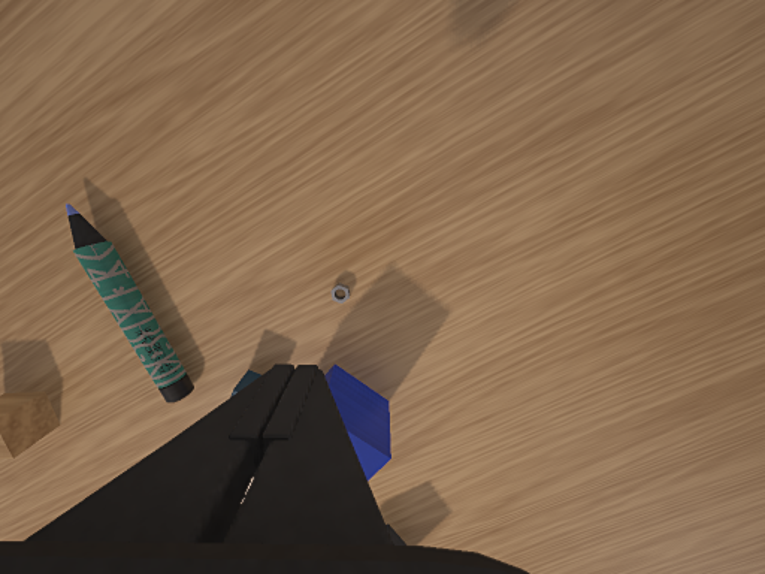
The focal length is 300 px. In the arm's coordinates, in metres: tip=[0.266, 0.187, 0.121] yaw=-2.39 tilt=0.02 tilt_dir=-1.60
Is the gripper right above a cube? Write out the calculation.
Cube: pixel (24, 422)
Where the gripper would land: (334, 300)
Offset right in the picture: about -0.190 m
Offset up in the picture: about -0.074 m
Picture right, in the arm's axes = (cos(yaw), sin(yaw)) = (cos(-2.39), sin(-2.39)) = (-0.731, -0.683)
Picture up, in the arm's axes = (-sin(yaw), cos(yaw)) = (0.683, -0.731)
Move = offset right * picture right + offset up * picture up = -0.190 * (-0.731, -0.683) + (-0.074) * (0.683, -0.731) = (0.088, 0.184) m
Goal = tip + move = (0.266, 0.187) + (0.088, 0.184) = (0.354, 0.371) m
Distance to move = sqrt(0.088^2 + 0.184^2) = 0.204 m
Lined up (within 0.02 m)? 0.204 >= 0.02, so no
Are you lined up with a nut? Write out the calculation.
Nut: pixel (338, 298)
Where the gripper would land: (334, 300)
Offset right in the picture: about 0.001 m
Offset up in the picture: about 0.000 m
Picture right, in the arm's axes = (cos(yaw), sin(yaw)) = (cos(-2.39), sin(-2.39)) = (-0.731, -0.683)
Picture up, in the arm's axes = (-sin(yaw), cos(yaw)) = (0.683, -0.731)
Move = offset right * picture right + offset up * picture up = 0.001 * (-0.731, -0.683) + 0.000 * (0.683, -0.731) = (-0.001, -0.001) m
Goal = tip + move = (0.266, 0.187) + (-0.001, -0.001) = (0.265, 0.186) m
Distance to move = sqrt((-0.001)^2 + (-0.001)^2) = 0.001 m
Lined up (within 0.02 m)? 0.001 < 0.02, so yes
